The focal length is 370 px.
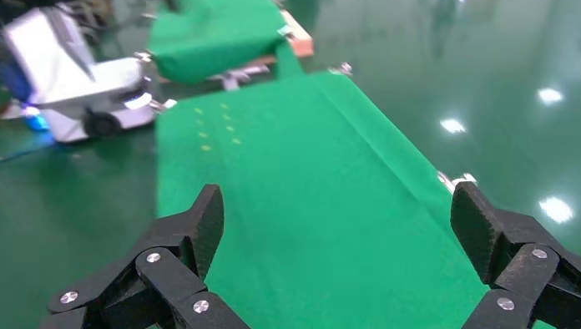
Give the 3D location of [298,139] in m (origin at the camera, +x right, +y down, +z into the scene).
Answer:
(0.020, -0.057, 0.848)

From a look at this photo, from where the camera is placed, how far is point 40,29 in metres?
1.569

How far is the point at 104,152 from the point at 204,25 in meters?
0.767

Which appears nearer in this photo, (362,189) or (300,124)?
(362,189)

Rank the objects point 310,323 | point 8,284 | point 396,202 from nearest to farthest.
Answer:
point 310,323 < point 396,202 < point 8,284

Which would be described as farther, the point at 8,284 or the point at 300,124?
the point at 8,284

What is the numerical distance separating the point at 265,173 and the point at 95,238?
0.893 m

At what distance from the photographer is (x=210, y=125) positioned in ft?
3.113

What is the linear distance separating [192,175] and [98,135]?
49.54 inches

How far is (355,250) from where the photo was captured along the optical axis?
59.5cm

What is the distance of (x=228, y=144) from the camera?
877 mm

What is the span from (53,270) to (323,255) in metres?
1.096

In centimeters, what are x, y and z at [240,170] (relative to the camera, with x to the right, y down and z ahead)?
(-10.6, 1.4, 79.5)

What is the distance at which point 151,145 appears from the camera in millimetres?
1736

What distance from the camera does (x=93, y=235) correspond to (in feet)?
4.462

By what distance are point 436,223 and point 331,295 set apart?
22.0 centimetres

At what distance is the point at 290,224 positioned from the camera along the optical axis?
2.164 feet

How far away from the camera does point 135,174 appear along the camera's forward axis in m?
1.589

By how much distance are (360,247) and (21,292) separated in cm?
118.5

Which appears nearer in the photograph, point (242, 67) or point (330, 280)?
point (330, 280)

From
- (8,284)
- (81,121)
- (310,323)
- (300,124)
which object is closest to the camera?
(310,323)

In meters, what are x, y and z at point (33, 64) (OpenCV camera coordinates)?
(-1.086, -0.423, 1.621)

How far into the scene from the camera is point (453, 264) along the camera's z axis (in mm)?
542
